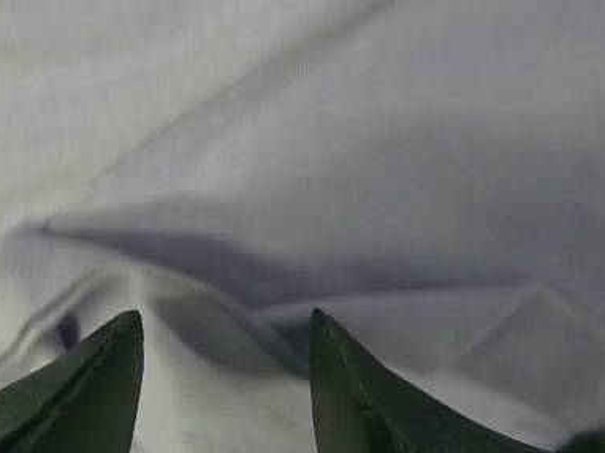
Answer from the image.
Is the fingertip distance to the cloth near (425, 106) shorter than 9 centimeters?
yep

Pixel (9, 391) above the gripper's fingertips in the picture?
nope

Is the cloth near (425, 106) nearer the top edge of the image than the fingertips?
yep

